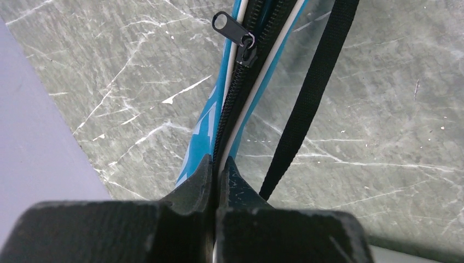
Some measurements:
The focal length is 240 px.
Question: If the robot visits the black zipper seen at (255, 46) first and then the strap seen at (343, 10), which way does it travel between them, left or right?
Answer: right

Question: Which would a vertical shutter slit moving right-to-left across the frame expose last, the black zipper seen at (255, 46) or the strap seen at (343, 10)?
Answer: the black zipper

Question: If a portrait-mode effect kept the foreground crisp and blurred the background, which of the strap seen at (343, 10) or the black zipper seen at (255, 46) would end up sharper?
Answer: the black zipper

